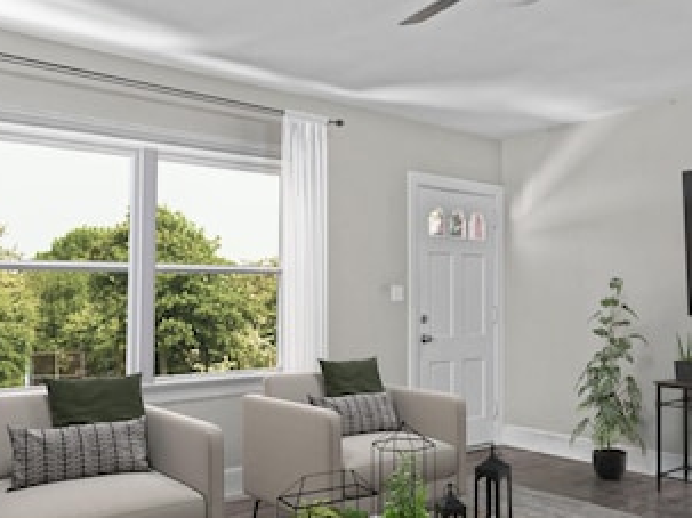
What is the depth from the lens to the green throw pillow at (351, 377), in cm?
414.8
